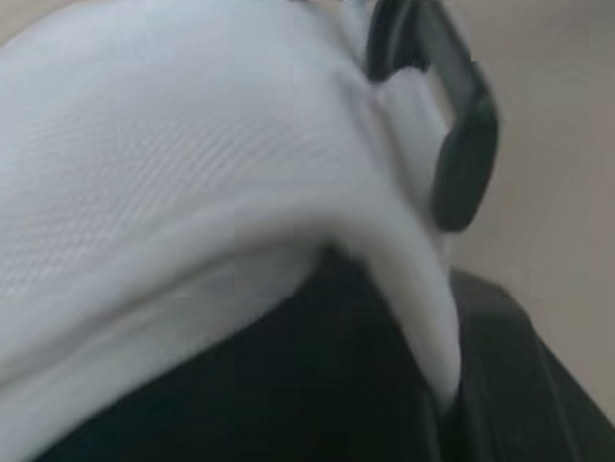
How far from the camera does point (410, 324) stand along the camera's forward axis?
0.068 m

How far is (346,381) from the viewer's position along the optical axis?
64 millimetres

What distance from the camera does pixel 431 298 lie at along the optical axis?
0.228 ft

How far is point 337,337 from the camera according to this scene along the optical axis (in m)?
0.069

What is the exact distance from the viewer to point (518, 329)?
0.068 metres

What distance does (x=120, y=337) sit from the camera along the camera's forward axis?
70 mm

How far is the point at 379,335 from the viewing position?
68mm

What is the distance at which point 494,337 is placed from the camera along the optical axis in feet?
0.218
